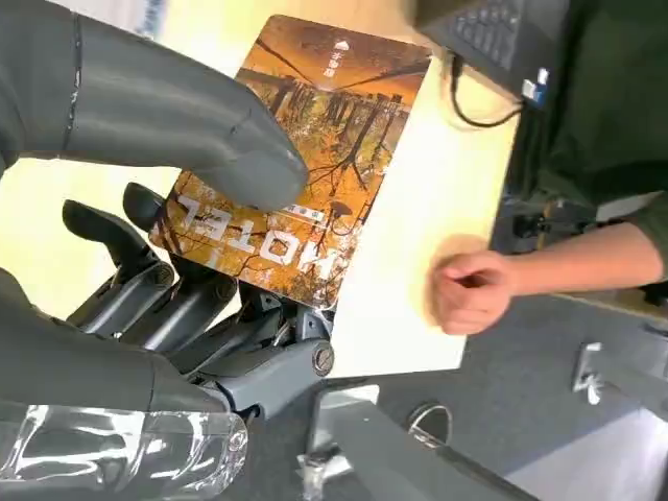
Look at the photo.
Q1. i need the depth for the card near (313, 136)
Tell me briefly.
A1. Estimated at 13.0 centimeters.

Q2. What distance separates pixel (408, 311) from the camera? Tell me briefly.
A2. Roughly 50.1 centimeters.

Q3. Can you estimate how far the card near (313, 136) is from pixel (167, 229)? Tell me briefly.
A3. Looks like 5.1 centimeters.

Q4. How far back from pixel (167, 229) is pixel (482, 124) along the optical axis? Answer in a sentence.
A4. My estimate is 37.7 centimeters.

